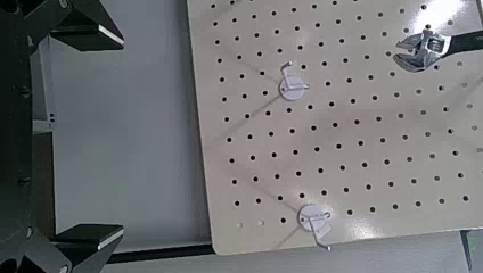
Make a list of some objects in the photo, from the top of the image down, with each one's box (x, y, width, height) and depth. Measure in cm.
1. white pegboard: [188, 0, 295, 255], 33.8 cm
2. white hook: [279, 61, 31, 40], 33.8 cm
3. white hook: [298, 204, 33, 46], 31.9 cm

